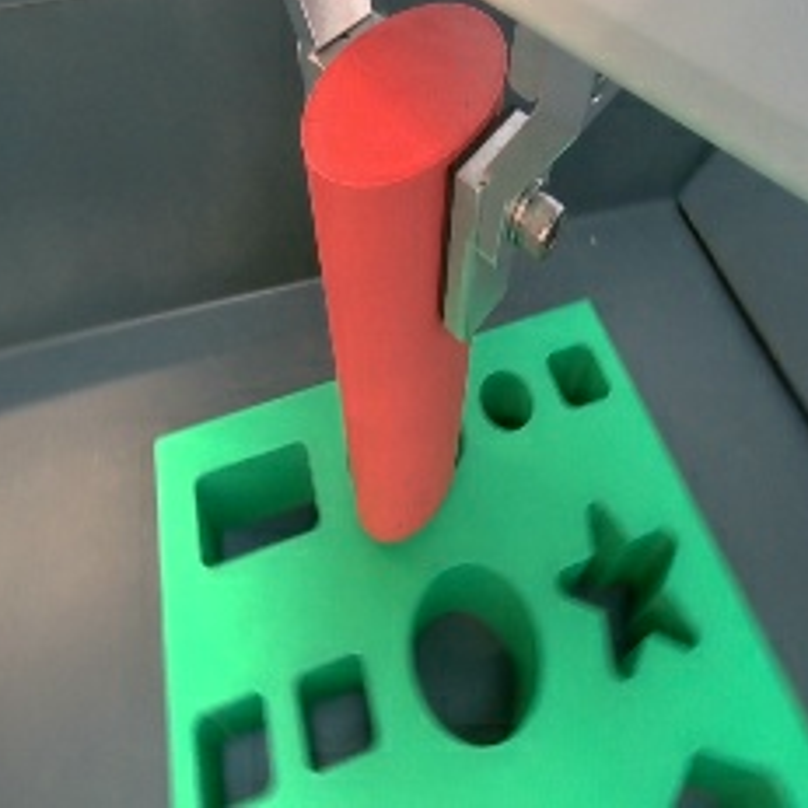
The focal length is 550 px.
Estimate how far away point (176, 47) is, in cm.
27.9
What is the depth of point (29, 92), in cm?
27.0
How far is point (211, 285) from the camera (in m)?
0.348
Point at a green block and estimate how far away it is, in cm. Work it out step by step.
Pixel: (631, 662)
Opposite edges: (162, 556), (722, 556)
Size in pixels = 722 - 162 = 560 px
Real size ≈ 23.6 cm
Distance from the camera = focal length × real size / size in pixels = 550 × 23.6 / 560 = 23.2 cm
